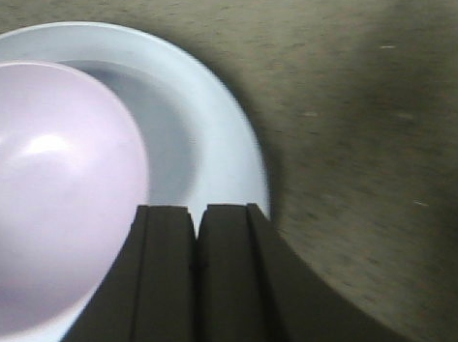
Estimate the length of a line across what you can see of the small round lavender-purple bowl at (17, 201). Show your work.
True span ≈ 12.6 cm
Endpoints: (17, 61), (17, 333)
Apparent span = 333 - 61 = 272 px
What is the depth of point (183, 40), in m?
0.317
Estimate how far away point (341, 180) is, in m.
0.282
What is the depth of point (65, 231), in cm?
26.1
